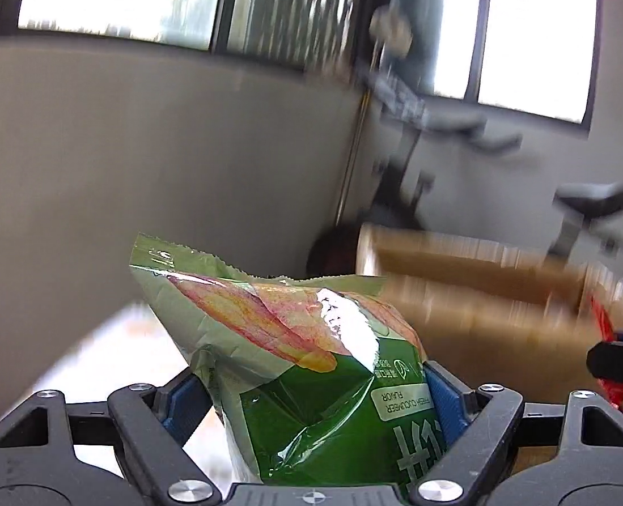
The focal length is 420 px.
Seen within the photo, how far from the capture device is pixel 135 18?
1107 mm

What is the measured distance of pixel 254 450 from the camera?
10.3 cm

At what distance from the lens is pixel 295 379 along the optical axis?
0.356 ft

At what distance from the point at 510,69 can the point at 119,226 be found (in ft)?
4.894

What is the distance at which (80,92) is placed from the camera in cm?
92.5

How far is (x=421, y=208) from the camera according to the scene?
1.616 metres

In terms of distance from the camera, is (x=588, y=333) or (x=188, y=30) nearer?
(x=588, y=333)

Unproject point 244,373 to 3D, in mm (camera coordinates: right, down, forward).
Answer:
(-18, 32, 109)

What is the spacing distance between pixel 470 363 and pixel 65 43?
49.01 inches

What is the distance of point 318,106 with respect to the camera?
1.535 m

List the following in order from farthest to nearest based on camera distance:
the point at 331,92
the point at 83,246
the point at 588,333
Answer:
the point at 331,92, the point at 83,246, the point at 588,333

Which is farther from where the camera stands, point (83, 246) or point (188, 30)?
point (188, 30)

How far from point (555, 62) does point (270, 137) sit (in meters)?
1.099

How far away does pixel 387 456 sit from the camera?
0.337 feet

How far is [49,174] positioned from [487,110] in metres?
1.479

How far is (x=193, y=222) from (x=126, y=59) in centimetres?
54.0

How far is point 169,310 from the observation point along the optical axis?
11.4cm

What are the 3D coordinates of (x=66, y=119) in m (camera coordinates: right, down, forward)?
(-0.626, -0.342, 0.921)

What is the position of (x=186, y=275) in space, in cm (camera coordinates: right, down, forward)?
(-3.7, 0.7, 12.2)

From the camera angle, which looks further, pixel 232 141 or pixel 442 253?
pixel 232 141

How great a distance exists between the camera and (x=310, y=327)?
0.121 metres

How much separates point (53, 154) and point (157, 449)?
1099 millimetres

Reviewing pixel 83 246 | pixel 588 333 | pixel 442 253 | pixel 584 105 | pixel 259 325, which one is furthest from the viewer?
pixel 584 105
